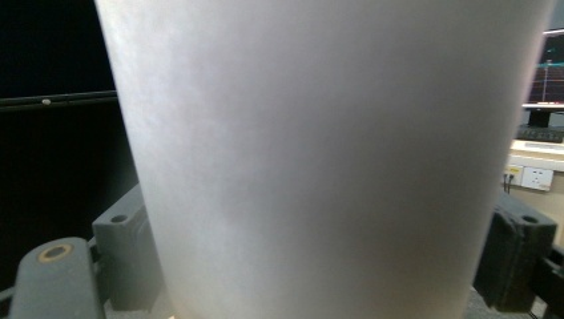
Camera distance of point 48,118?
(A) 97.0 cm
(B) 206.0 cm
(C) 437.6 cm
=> A
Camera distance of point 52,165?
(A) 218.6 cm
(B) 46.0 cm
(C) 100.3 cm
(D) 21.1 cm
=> C
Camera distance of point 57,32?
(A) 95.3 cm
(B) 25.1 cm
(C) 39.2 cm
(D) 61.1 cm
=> A
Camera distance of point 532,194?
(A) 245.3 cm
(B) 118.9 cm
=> B
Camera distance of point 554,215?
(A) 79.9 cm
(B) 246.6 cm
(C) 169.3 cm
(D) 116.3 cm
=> D
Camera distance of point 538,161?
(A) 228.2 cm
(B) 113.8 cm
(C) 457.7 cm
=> B
